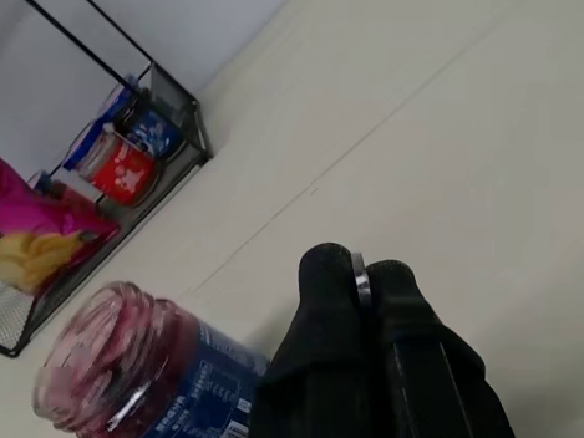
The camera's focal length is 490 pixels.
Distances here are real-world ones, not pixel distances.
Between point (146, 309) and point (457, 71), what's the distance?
roughly 21.0 centimeters
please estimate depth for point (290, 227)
roughly 29.9 centimeters
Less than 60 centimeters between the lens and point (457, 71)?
yes
